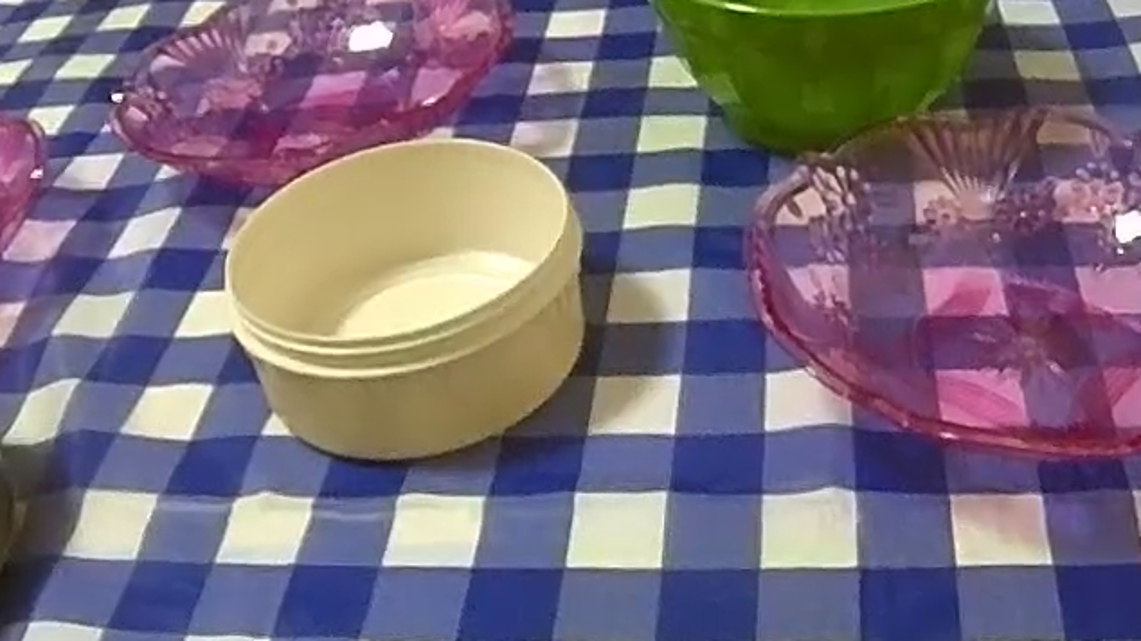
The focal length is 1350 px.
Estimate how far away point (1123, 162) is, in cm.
48.3
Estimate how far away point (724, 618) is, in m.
0.363
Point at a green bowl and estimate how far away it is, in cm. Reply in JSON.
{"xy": [789, 29], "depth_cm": 46.4}
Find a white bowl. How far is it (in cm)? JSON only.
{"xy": [339, 265], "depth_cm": 46.6}
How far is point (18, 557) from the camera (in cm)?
40.2
